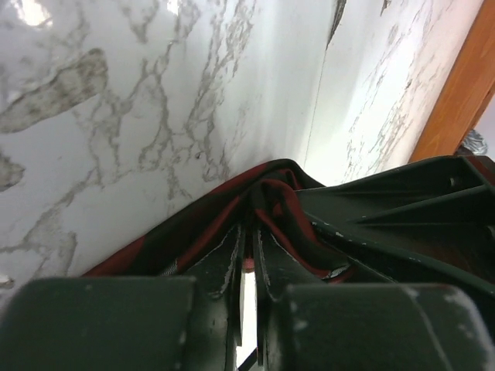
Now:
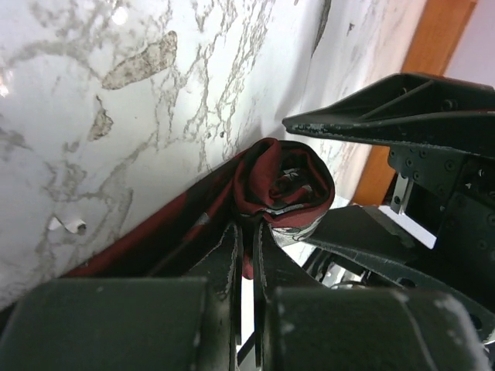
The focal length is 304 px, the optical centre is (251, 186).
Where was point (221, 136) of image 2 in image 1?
[198, 157]
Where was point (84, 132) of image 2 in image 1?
out of view
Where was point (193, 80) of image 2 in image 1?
[142, 102]
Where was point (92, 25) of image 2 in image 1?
out of view
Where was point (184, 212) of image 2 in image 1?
[153, 244]
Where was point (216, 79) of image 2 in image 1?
[178, 95]
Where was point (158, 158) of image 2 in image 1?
[106, 194]
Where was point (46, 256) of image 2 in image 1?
out of view
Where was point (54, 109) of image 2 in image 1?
out of view
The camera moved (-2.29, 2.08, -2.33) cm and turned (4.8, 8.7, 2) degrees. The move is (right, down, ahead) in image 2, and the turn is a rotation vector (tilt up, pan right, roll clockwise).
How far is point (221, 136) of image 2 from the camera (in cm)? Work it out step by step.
Same point in image 1: (198, 157)
Lens distortion: small
Without the rotation = (198, 157) rotated by (-4.8, -8.7, -2) degrees = (149, 185)
Parallax in x = 149 - 221 = -72 px
Pixels from centre = 149 - 251 = -102 px
Depth = (focal length * move right - pixels from centre * move ahead) / parallax = (304 * (-2.29) - (-102) * (-2.33)) / (-72) = (-696.16 - 237.66) / (-72) = -933.82 / (-72) = 13.0 cm
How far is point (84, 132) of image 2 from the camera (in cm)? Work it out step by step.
Same point in image 1: out of view, so can't triangulate
Depth by eye: about 7.7 cm
